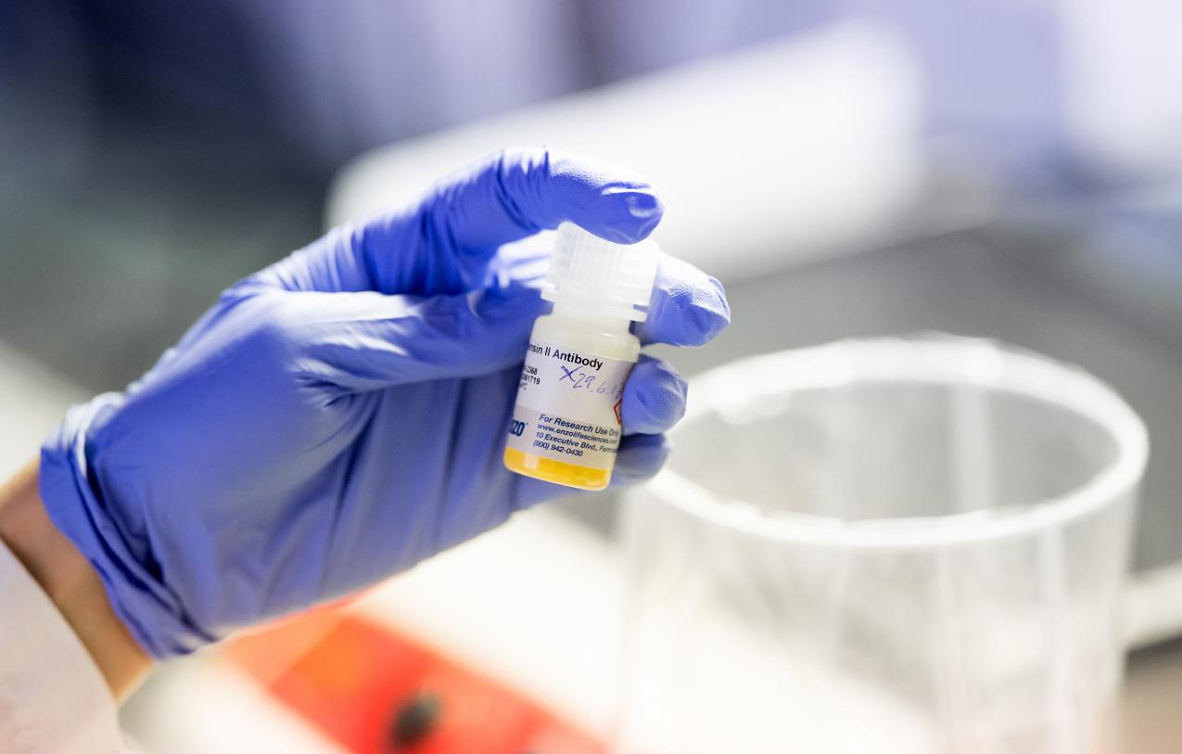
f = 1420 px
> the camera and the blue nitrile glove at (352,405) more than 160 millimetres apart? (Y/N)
Y
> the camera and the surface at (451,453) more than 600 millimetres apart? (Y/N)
N
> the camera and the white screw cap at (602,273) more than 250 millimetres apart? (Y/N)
Y
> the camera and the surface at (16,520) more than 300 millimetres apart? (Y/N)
Y
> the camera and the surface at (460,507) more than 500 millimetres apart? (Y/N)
N
